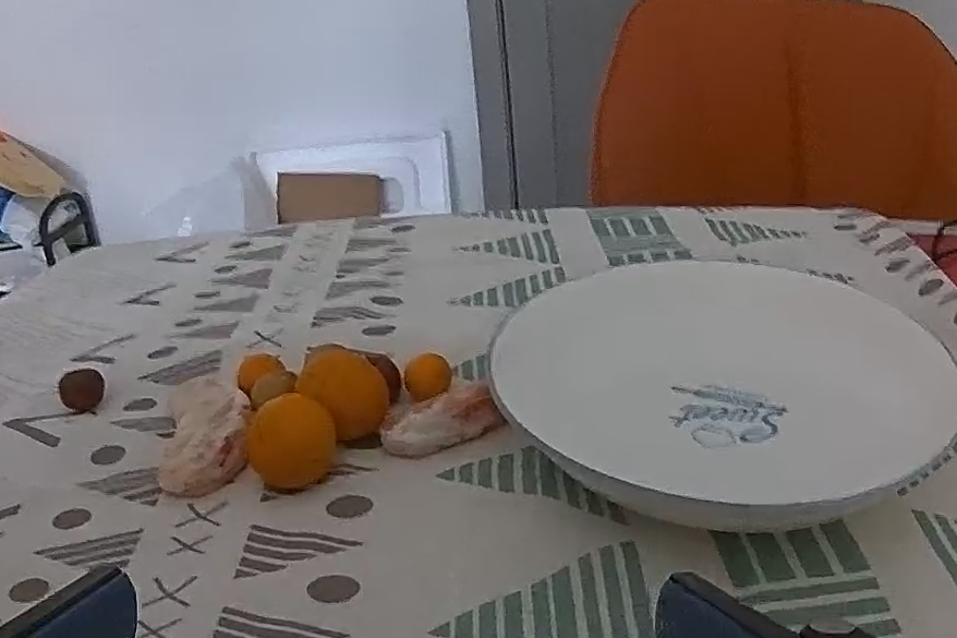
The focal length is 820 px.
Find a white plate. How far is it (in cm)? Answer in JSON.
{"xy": [735, 396], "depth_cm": 34.8}
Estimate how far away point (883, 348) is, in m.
0.33
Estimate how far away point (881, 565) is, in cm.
25.0
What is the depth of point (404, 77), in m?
1.71
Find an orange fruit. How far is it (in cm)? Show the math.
Position in the image: (292, 441)
Endpoints: (291, 394), (291, 490)
Size in the image = 490 − 394 = 96 px
Physical size ≈ 3.9 cm
Depth = focal length × physical size / size in the image = 820 × 3.9 / 96 = 33.3 cm
